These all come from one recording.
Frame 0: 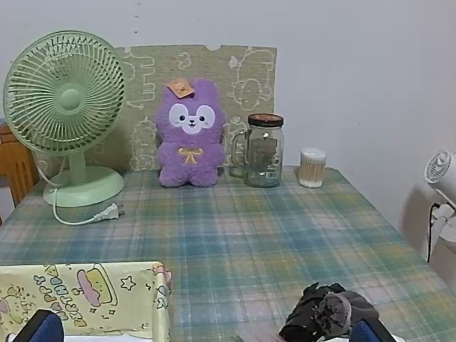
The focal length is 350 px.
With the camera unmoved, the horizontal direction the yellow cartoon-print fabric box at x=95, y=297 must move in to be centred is right.
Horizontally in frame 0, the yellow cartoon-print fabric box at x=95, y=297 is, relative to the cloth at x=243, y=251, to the left.
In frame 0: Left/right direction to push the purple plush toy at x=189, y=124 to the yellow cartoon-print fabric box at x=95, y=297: left.
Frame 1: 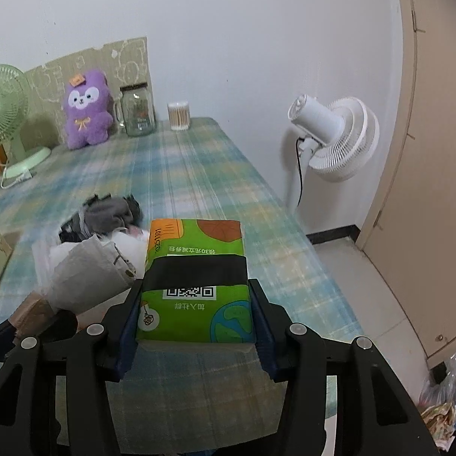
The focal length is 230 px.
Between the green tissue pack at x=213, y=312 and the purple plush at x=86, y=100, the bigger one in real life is the purple plush.
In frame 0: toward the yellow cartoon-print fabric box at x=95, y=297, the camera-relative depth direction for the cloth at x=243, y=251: closer
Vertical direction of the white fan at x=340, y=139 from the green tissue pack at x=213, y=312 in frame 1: up
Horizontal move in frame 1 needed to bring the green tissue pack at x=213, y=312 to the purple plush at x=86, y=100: left.
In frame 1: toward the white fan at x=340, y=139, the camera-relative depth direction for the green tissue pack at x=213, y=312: farther
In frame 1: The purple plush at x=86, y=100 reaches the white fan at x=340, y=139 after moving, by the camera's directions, 27.3 in right, 3.5 in down and 1.0 in forward.
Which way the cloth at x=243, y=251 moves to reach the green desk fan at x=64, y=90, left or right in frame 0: left.
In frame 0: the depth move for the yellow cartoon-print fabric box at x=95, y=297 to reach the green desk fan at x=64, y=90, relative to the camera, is farther
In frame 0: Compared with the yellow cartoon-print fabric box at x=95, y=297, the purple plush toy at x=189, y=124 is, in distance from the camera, farther.
